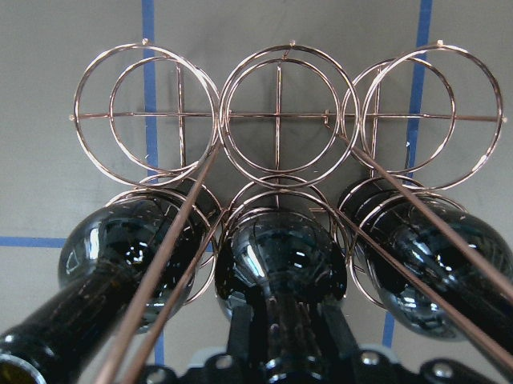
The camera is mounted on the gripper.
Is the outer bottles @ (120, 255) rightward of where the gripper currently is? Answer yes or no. No.
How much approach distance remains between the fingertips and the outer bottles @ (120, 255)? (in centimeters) 1.8 centimeters.
